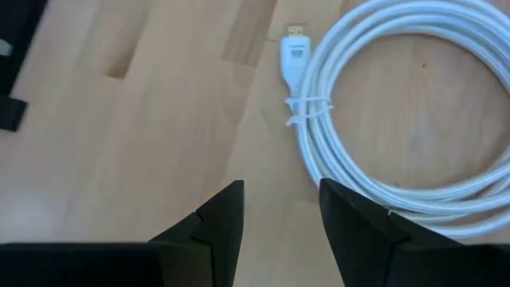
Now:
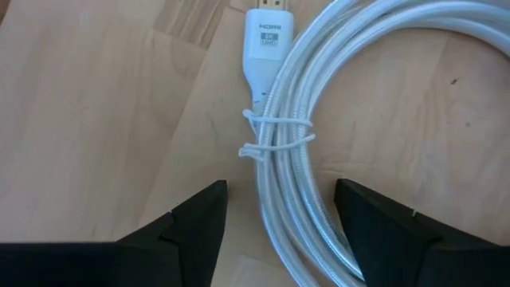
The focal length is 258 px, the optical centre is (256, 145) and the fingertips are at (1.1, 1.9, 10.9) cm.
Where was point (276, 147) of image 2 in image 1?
[310, 115]
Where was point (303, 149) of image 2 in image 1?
[327, 115]
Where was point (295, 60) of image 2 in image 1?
[316, 60]
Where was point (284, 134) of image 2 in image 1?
[313, 107]
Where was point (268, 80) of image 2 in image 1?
[299, 78]
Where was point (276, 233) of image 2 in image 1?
[316, 172]
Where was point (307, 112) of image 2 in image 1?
[327, 92]
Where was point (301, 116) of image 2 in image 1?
[323, 95]
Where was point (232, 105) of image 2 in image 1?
[276, 100]
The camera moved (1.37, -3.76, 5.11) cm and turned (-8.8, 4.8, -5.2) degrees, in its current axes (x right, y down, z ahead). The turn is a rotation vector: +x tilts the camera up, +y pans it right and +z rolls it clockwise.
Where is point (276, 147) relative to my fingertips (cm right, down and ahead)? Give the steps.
In image 1: (310, 115)
Lens distortion: small
Without the rotation = (310, 115) rotated by (8.8, -4.8, 5.2) degrees = (293, 79)
Disparity in y = 79 − 147 = -68 px
Pixels from centre = 79 − 145 = -66 px
Depth = (focal length × move down − pixels from centre × move ahead) ÷ disparity = (258 × (-3.76) − (-66) × 5.11) ÷ (-68) = (-970.08 − (-337.26)) ÷ (-68) = -632.82 ÷ (-68) = 9.3 cm
Right of the camera = (x − centre x) × depth ÷ focal length = (276 − 256) × 9.3 ÷ 258 = 0.7 cm
Down from the camera = (y − centre y) × depth ÷ focal length = (147 − 145) × 9.3 ÷ 258 = 0.1 cm
Offset = (right, down, depth) − fingertips = (0.7, 0.1, 9.3) − (1.1, 1.9, 10.9) = (-0.4, -1.8, -1.6) cm
If I closed now, would that point be between the fingertips? no
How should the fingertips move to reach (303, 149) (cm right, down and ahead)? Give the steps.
In image 1: (327, 115)
Lens distortion: small
Without the rotation = (327, 115) rotated by (8.8, -4.8, 5.2) degrees = (310, 81)
Disparity in y = 81 − 149 = -68 px
Pixels from centre = 81 − 145 = -64 px
Depth = (focal length × move down − pixels from centre × move ahead) ÷ disparity = (258 × (-3.76) − (-64) × 5.11) ÷ (-68) = (-970.08 − (-327.04)) ÷ (-68) = -643.04 ÷ (-68) = 9.5 cm
Right of the camera = (x − centre x) × depth ÷ focal length = (303 − 256) × 9.5 ÷ 258 = 1.7 cm
Down from the camera = (y − centre y) × depth ÷ focal length = (149 − 145) × 9.5 ÷ 258 = 0.1 cm
Offset = (right, down, depth) − fingertips = (1.7, 0.1, 9.5) − (1.1, 1.9, 10.9) = (0.6, -1.8, -1.4) cm
If I closed now, would that point be between the fingertips? no
